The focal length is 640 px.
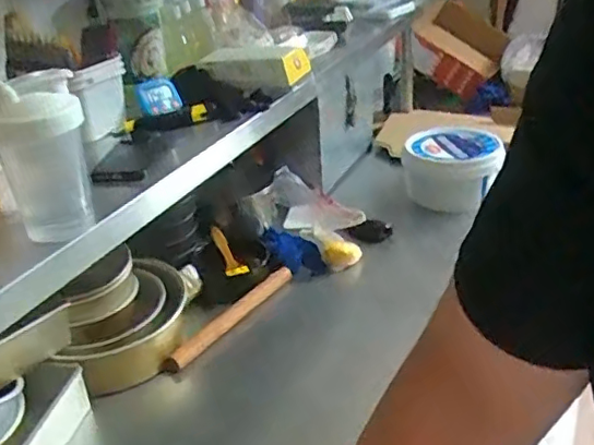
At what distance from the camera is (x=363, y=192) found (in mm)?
1596

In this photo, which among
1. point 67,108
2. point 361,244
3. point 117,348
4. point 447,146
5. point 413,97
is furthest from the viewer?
point 413,97

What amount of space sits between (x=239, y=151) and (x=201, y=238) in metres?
0.26

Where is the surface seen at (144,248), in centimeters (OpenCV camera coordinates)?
(-24.8, 4.2, 102.5)

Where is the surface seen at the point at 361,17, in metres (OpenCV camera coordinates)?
(0.151, -0.476, 1.485)

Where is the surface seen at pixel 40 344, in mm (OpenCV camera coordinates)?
(-342, 162, 835)

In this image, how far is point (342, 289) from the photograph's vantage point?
1097mm

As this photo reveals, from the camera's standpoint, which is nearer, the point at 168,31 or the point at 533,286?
the point at 533,286

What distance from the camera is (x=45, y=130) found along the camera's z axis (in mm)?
588

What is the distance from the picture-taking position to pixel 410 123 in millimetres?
1792

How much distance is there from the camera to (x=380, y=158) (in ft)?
5.39

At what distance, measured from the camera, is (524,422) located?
1.237 ft

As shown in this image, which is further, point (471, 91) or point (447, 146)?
point (471, 91)

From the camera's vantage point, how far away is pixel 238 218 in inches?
46.17

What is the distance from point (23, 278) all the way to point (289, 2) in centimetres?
108.1

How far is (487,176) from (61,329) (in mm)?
849

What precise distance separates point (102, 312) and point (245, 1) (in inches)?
28.13

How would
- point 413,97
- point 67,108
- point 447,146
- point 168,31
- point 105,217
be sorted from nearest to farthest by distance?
1. point 67,108
2. point 105,217
3. point 168,31
4. point 447,146
5. point 413,97

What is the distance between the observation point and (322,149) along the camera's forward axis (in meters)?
1.36

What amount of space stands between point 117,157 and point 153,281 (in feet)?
0.84

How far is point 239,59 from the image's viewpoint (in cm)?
109.3

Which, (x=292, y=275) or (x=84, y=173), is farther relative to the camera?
(x=292, y=275)

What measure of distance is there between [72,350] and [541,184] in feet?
2.33
